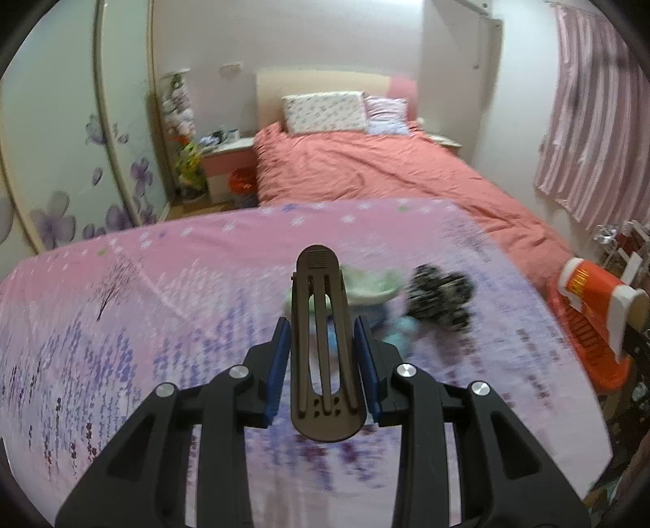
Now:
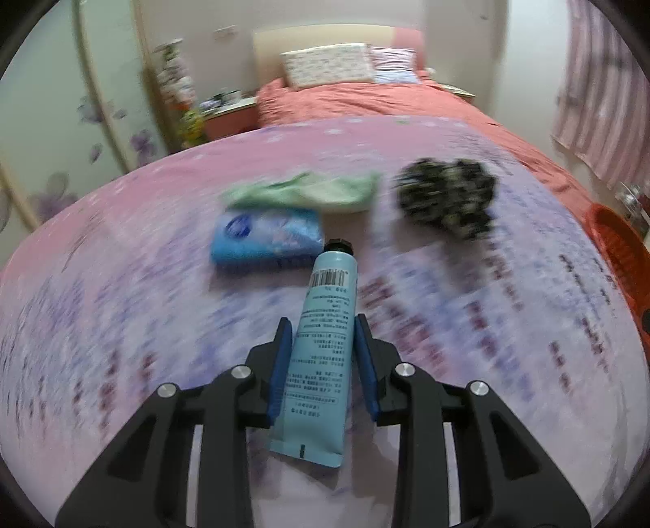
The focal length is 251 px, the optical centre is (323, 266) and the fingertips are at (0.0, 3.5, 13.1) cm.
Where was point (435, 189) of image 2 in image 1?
[433, 296]
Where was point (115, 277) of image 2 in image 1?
[173, 343]
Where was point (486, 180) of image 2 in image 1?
[468, 290]
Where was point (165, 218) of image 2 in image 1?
[212, 294]
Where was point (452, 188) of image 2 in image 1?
[446, 300]
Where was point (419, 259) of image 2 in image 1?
[417, 344]
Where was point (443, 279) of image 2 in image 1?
[432, 357]
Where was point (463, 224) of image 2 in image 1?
[452, 324]
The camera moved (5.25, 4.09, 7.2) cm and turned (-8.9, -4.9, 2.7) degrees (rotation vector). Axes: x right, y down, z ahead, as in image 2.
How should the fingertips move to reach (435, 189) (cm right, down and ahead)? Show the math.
Match in image 1: (433, 296)
Lens distortion: too large to triangulate
Estimated depth ≈ 14.5 cm
Right of the camera ≈ 7.2 cm
Down from the camera ≈ -5.0 cm
From the fingertips = (right, down, depth) - fingertips = (7.2, -5.0, 14.5) - (0.0, 3.5, 13.1) = (7.2, -8.5, 1.4) cm
Between the fingers? no
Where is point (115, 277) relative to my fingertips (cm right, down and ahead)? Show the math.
Match in image 1: (173, 343)
Lens distortion: too large to triangulate
Estimated depth ≈ 16.4 cm
Right of the camera ≈ -18.4 cm
Down from the camera ≈ 1.0 cm
From the fingertips = (right, down, depth) - fingertips = (-18.4, 1.0, 16.4) - (0.0, 3.5, 13.1) = (-18.4, -2.5, 3.3) cm
Between the fingers? no
